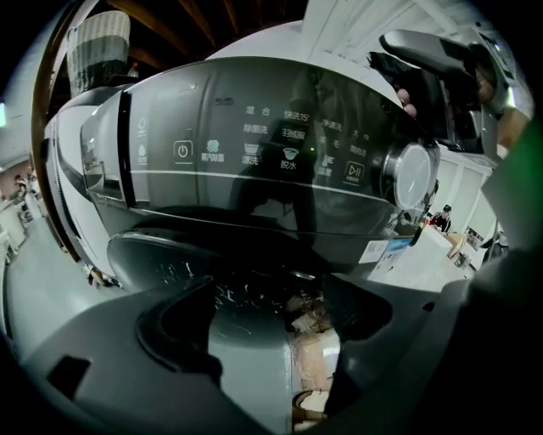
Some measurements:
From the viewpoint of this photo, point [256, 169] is 9.1cm away.
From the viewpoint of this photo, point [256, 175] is 9.3cm away.
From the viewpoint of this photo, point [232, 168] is 9.2cm away.
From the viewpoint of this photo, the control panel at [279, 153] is 8.6cm away.
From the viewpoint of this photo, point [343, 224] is 11.0cm away.
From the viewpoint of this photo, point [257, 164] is 8.9cm away.
